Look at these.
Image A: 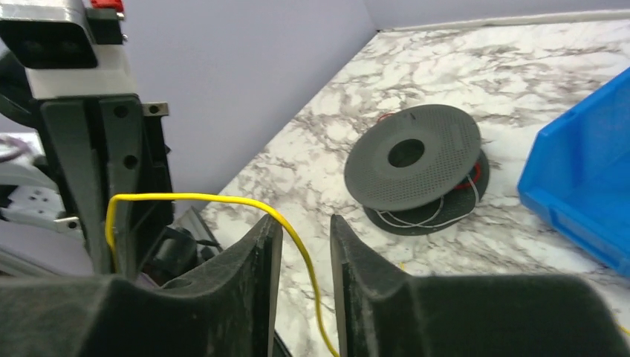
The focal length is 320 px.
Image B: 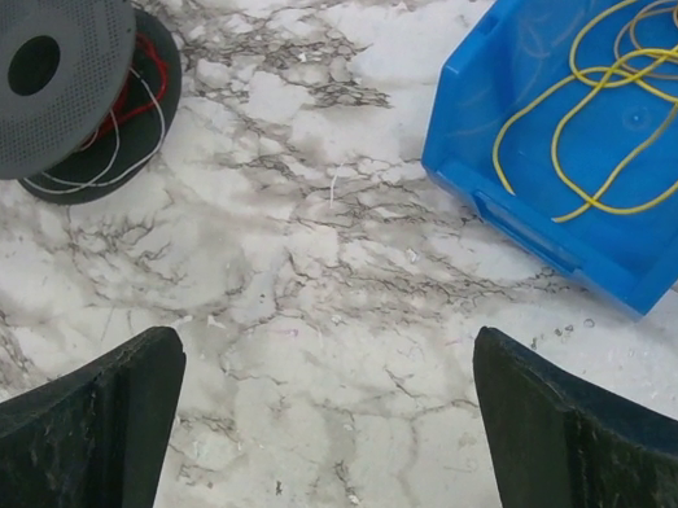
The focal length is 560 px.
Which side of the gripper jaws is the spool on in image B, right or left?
left
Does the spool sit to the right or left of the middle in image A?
right
